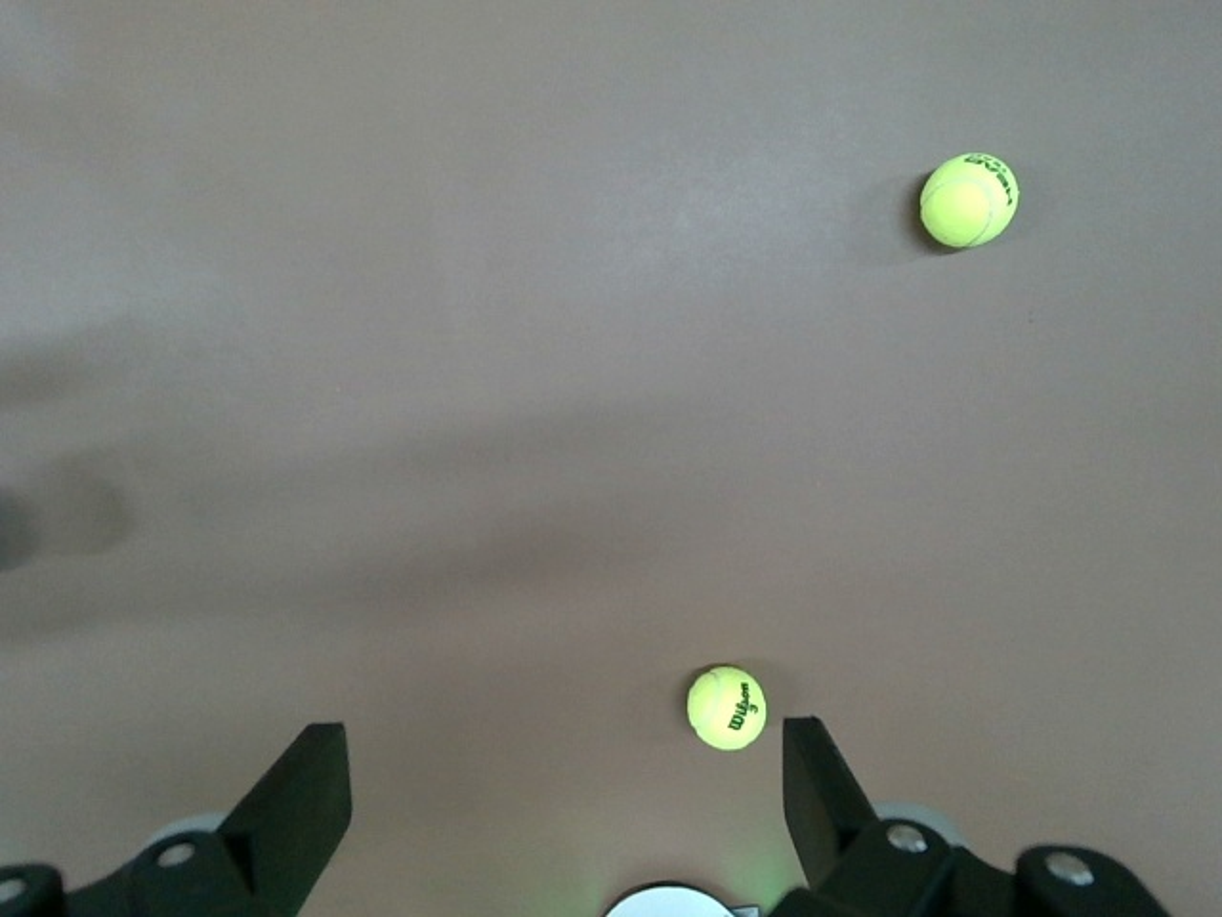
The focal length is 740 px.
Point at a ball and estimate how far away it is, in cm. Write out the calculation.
Location: (969, 195)
Edge pixels: (969, 153), (969, 245)
Apparent size = 245 - 153 = 92 px
Physical size ≈ 6.4 cm
Depth = focal length × physical size / apparent size = 740 × 6.4 / 92 = 51.5 cm
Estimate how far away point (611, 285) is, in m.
0.595
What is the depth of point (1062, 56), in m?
0.552
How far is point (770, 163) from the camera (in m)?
0.573
